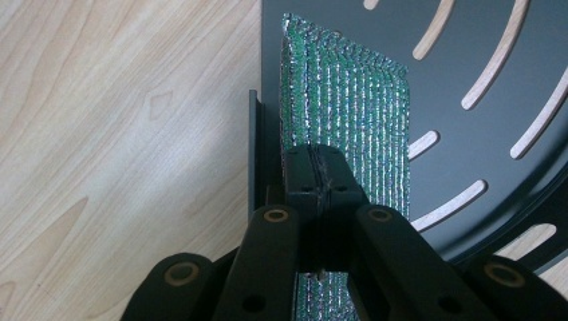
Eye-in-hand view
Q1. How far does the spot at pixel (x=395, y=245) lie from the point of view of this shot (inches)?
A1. ~2.5 inches

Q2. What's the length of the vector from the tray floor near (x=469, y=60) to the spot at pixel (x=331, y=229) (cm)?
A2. ~14.6 centimetres

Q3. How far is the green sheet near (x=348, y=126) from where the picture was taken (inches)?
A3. ~5.0 inches

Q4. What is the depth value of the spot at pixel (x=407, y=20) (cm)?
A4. ~16.5 centimetres

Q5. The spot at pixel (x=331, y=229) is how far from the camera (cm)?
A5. ~8.2 centimetres

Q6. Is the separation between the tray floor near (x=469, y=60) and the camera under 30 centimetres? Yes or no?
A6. Yes

